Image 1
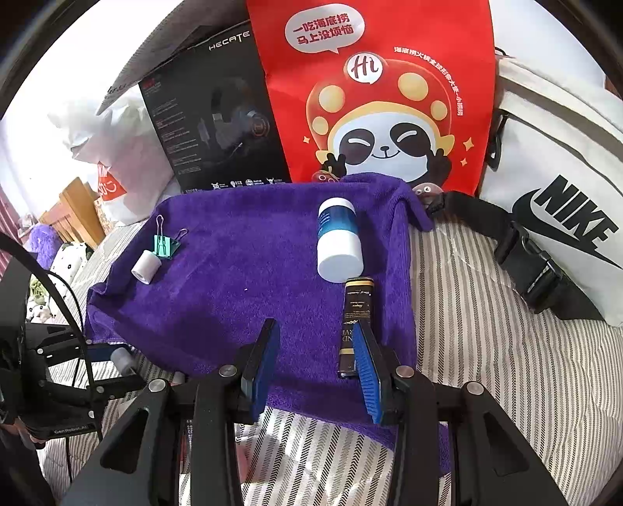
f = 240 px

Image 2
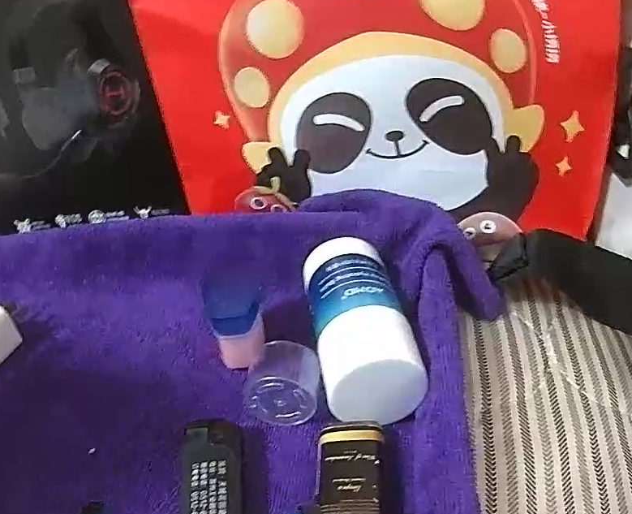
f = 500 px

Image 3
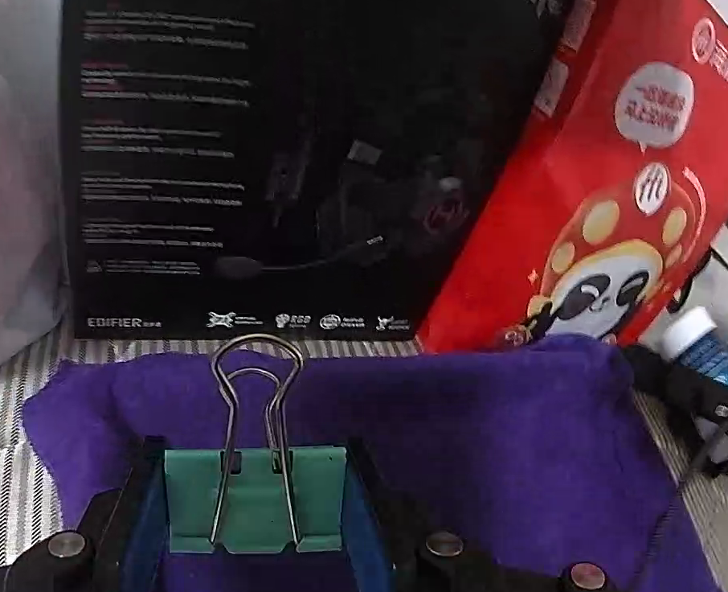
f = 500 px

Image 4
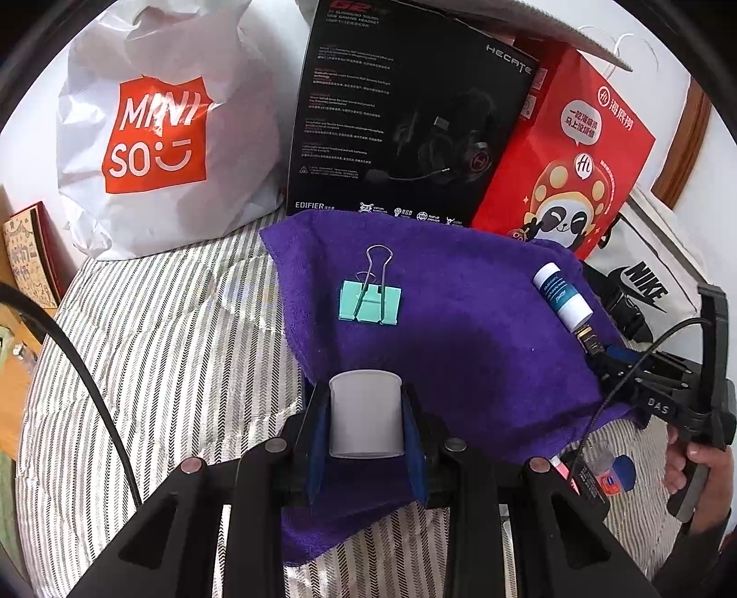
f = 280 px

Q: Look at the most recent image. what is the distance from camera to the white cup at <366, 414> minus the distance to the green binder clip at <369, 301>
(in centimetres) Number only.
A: -9.2
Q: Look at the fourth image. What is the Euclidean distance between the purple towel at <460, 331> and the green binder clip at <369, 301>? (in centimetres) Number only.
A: 7.8
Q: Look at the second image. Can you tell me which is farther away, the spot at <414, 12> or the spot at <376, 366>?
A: spot at <414, 12>
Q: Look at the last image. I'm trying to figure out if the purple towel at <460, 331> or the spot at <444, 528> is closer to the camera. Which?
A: spot at <444, 528>
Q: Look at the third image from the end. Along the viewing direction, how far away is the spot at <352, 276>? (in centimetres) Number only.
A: 19.2
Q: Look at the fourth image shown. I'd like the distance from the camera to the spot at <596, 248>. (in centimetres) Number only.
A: 32.5
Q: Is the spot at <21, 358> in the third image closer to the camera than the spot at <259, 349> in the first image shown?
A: no
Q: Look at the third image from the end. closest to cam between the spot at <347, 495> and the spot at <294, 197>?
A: spot at <347, 495>
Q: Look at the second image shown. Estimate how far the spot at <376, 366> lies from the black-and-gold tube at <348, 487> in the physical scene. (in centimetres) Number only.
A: 3.9
